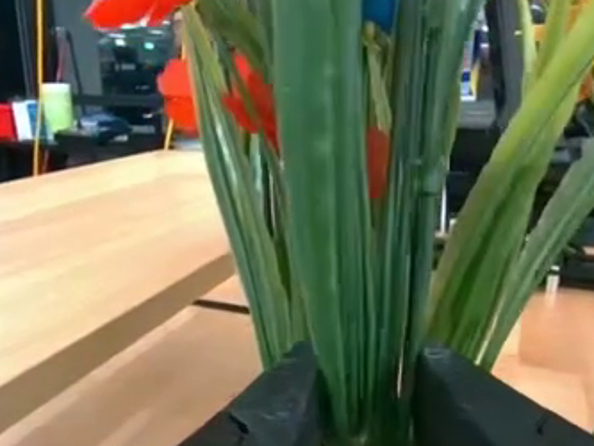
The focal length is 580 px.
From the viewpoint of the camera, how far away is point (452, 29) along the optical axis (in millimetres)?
92

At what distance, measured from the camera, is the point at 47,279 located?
0.199m

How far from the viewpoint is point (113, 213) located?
29.7 centimetres

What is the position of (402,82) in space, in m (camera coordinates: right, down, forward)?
(0.017, -0.022, 0.093)

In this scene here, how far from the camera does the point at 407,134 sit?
0.094 meters

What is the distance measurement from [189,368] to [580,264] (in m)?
0.437

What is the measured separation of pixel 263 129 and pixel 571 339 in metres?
0.476

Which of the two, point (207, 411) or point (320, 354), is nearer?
point (320, 354)

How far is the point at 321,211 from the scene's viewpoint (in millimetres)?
90

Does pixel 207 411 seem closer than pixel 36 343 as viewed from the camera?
No

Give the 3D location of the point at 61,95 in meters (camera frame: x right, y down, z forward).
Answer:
(-0.861, -0.463, 2.147)

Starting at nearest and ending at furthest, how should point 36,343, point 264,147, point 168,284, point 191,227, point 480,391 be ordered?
point 480,391 < point 264,147 < point 36,343 < point 168,284 < point 191,227

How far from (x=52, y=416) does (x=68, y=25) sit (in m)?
3.496

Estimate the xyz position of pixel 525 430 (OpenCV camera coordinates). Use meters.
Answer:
(0.027, 0.025, 0.067)

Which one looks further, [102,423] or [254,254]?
[102,423]

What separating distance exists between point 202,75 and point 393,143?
1.58 inches

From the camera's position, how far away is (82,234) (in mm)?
254

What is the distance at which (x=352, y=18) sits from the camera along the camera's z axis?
84 millimetres

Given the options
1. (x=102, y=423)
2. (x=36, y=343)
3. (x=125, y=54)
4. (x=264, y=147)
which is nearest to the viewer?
(x=264, y=147)

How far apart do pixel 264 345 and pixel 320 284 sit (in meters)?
0.029

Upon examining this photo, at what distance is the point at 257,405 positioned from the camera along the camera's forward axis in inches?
2.96

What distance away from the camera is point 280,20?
0.084 metres

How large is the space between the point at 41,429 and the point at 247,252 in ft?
1.034
